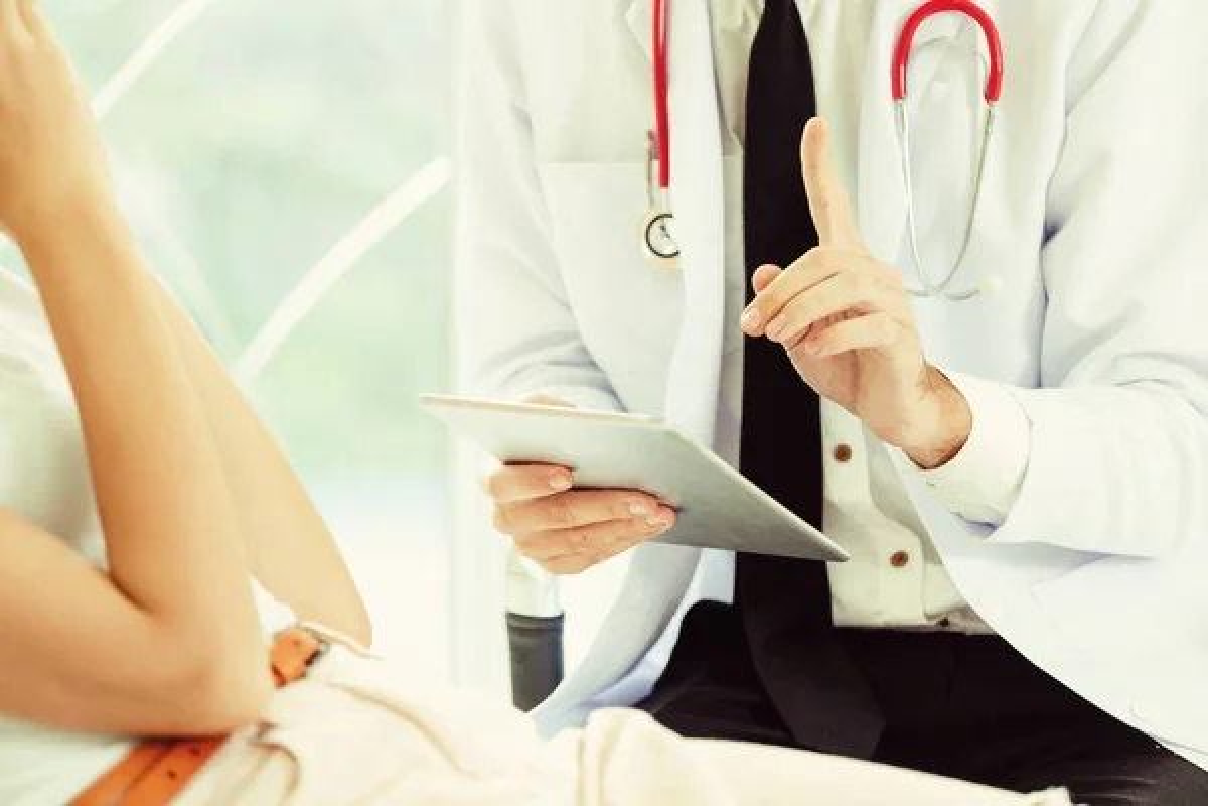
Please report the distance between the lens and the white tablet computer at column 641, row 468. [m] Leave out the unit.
1.16

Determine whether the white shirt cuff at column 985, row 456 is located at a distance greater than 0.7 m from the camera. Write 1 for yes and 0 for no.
1

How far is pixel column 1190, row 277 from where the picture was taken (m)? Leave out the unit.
1.25

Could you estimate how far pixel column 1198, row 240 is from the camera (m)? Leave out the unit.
1.25

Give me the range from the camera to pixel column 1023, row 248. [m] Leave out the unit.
1.30

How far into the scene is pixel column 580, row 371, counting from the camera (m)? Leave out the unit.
1.48

